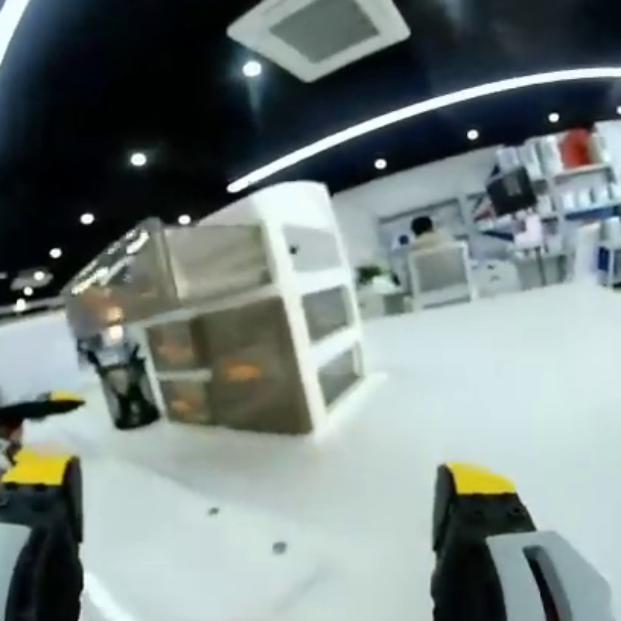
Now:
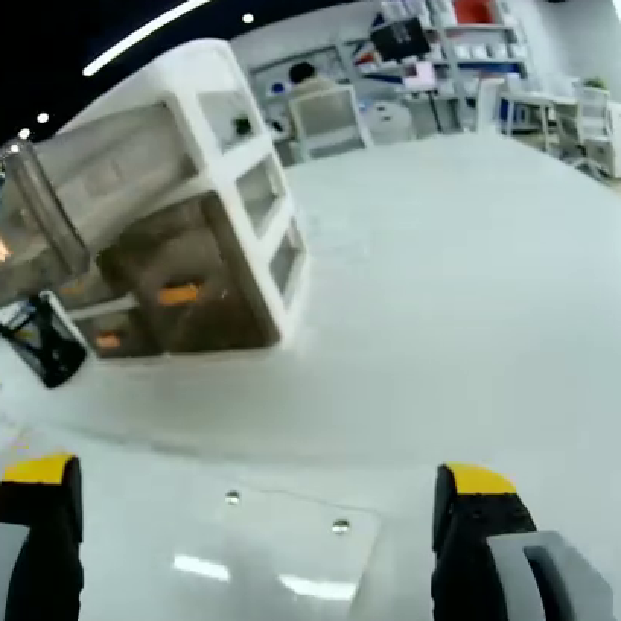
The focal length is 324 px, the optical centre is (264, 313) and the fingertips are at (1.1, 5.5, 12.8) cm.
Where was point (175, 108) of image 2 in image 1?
[264, 232]
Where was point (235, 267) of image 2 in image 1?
[287, 362]
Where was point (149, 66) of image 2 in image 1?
[253, 195]
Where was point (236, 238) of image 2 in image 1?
[291, 339]
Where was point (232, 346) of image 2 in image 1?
[275, 430]
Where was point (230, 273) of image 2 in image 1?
[283, 366]
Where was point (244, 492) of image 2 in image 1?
[223, 509]
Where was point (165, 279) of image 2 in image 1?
[233, 362]
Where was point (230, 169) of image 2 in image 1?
[300, 286]
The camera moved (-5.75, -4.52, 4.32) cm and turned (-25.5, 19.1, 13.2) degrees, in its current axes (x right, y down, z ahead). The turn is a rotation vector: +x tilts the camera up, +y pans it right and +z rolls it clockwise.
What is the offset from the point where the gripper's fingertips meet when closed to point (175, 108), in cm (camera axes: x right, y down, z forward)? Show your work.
In image 1: (264, 232)
Lens distortion: too large to triangulate
Depth ≈ 15.8 cm
Right of the camera ≈ -5.2 cm
Down from the camera ≈ -12.1 cm
Offset = (right, down, depth) − fingertips = (-5.2, -12.1, 15.8) − (1.1, 5.5, 12.8) = (-6.3, -17.6, 3.0) cm
Is that point where the fingertips would close? no
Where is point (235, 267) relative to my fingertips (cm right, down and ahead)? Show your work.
In image 1: (287, 362)
Lens distortion: small
With the camera's turn undone = (287, 362) rotated by (25.5, -19.1, -13.2) degrees = (169, 220)
Disparity in x = 169 − 235 = -66 px
Pixels from centre = 169 − 264 = -95 px
Depth = (focal length × move right − pixels from centre × move ahead) / disparity = (324 × (-5.75) − (-95) × 4.32) / (-66) = (-1863 − (-410.4)) / (-66) = -1452.6 / (-66) = 22.0 cm
Right of the camera = (x − centre x) × depth / focal length = (235 − 264) × 22.0 / 324 = -2.0 cm
Down from the camera = (y − centre y) × depth / focal length = (267 − 313) × 22.0 / 324 = -3.1 cm
Offset = (right, down, depth) − fingertips = (-2.0, -3.1, 22.0) − (1.1, 5.5, 12.8) = (-3.1, -8.6, 9.2) cm
Is that point where the fingertips would close? no
